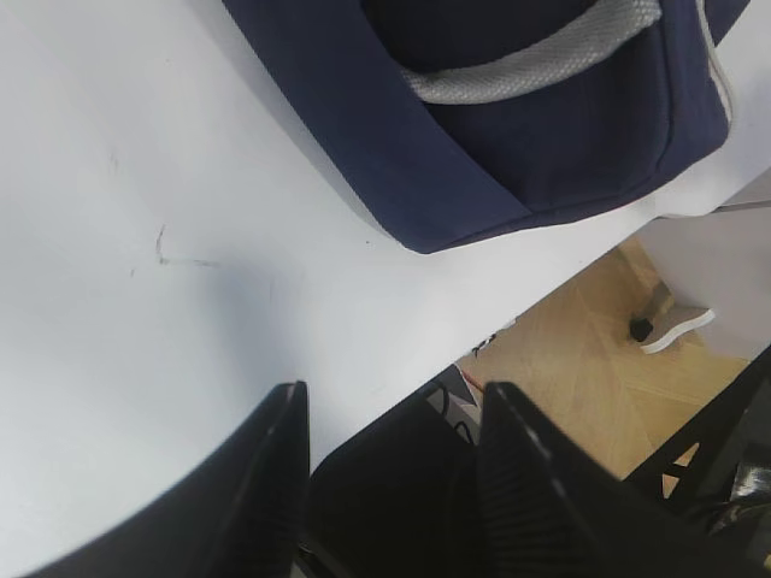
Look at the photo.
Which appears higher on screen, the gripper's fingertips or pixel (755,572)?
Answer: the gripper's fingertips
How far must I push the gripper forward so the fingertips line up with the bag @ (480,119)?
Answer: 12.6 centimetres
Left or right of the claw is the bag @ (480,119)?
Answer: right
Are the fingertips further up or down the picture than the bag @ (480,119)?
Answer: down
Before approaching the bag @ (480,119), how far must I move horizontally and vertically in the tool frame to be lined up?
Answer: 3.2 centimetres to the right; 4.5 centimetres up
